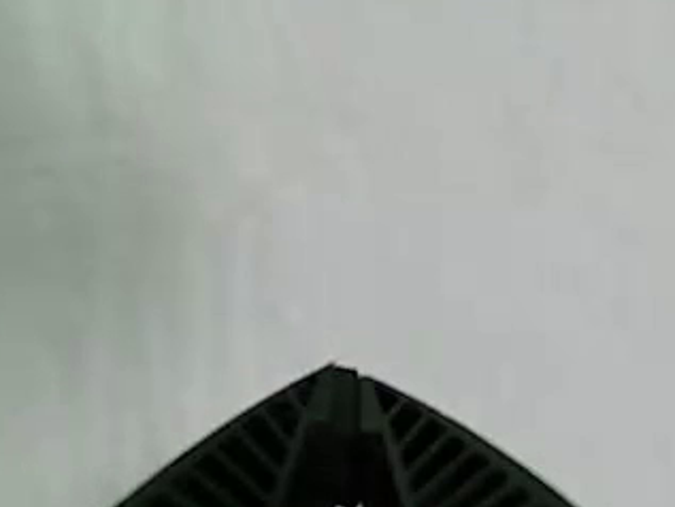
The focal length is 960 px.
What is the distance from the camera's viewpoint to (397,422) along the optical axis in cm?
11.9

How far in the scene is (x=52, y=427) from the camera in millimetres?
199

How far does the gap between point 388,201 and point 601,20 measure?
0.05 metres

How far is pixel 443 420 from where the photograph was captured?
11.6cm

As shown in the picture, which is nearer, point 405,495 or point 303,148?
point 405,495

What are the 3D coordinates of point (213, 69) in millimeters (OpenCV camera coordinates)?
(-24, -36, 191)

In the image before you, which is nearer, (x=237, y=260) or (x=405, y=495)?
(x=405, y=495)

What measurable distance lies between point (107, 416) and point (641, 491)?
10.7 centimetres

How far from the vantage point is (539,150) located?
0.596 feet

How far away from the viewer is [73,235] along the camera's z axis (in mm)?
197

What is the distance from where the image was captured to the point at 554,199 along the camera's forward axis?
18.2 cm

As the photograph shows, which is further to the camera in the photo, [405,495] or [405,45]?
[405,45]

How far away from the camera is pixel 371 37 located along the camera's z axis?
0.610ft

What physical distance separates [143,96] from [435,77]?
0.06 metres

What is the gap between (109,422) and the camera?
0.648ft

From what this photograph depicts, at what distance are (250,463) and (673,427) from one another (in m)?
0.10

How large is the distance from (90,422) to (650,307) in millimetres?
113

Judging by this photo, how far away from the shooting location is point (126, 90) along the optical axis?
194mm

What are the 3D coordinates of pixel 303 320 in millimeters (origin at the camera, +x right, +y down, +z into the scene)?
(-7, 13, 190)

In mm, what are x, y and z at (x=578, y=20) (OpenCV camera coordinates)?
(45, -44, 180)
